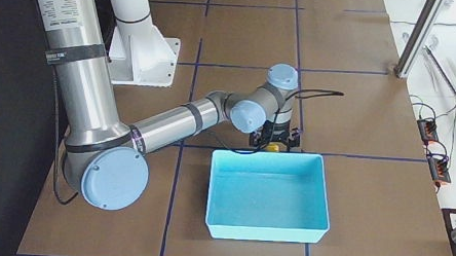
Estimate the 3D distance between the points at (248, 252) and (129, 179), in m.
0.485
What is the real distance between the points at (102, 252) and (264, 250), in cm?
44.7
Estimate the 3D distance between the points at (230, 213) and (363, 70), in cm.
80.1
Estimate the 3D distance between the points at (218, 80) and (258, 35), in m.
0.315
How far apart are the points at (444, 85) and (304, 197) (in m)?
0.870
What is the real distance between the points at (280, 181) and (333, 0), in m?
1.022
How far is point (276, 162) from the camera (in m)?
1.156
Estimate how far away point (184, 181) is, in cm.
117.8
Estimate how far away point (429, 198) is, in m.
1.143
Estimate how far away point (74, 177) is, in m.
0.679
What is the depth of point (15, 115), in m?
1.145
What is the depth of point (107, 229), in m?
1.085
